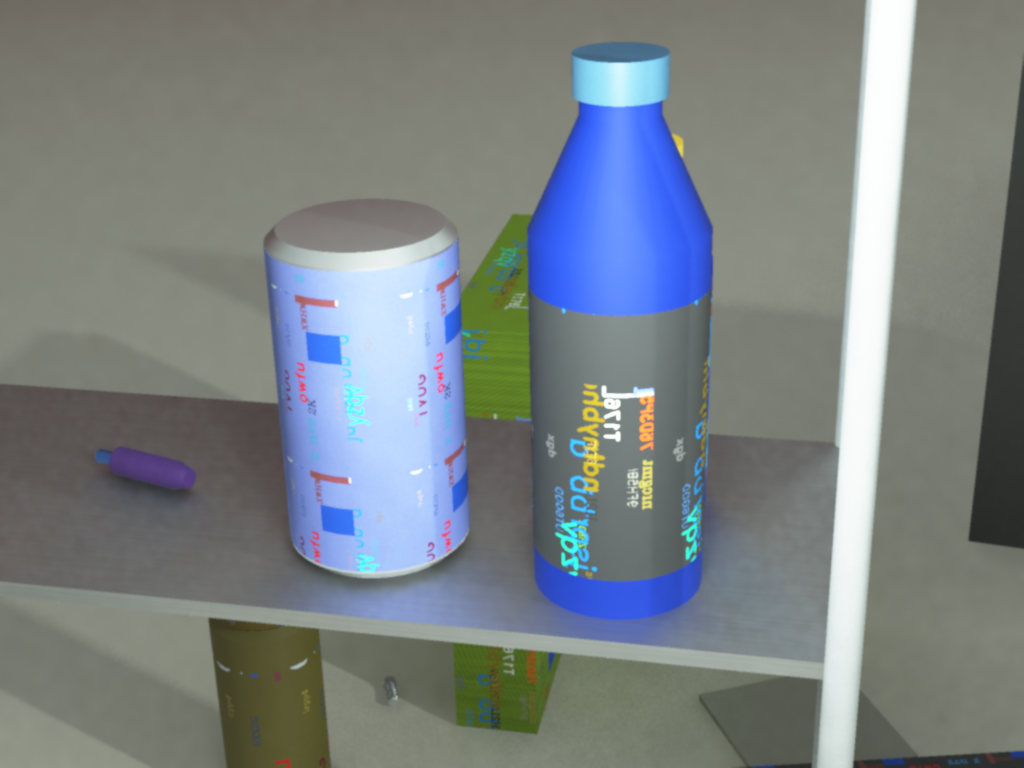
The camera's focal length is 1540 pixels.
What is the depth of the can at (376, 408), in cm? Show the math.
True size ≈ 13.3 cm
Edges: (356, 199), (392, 576)
Apparent size = √((392 - 356)² + (576 - 199)²) = 379 px
Distance from the camera = focal length · true size / apparent size = 1540 · 13.3 / 379 = 54.0 cm
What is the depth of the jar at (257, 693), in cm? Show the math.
True size ≈ 6.0 cm
Edges: (218, 697), (323, 688)
Apparent size = √((323 - 218)² + (697 - 688)²) = 105 px
Distance from the camera = focal length · true size / apparent size = 1540 · 6.0 / 105 = 88.0 cm
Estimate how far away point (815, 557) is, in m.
0.551
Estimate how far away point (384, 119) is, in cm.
238.4
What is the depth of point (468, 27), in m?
3.022
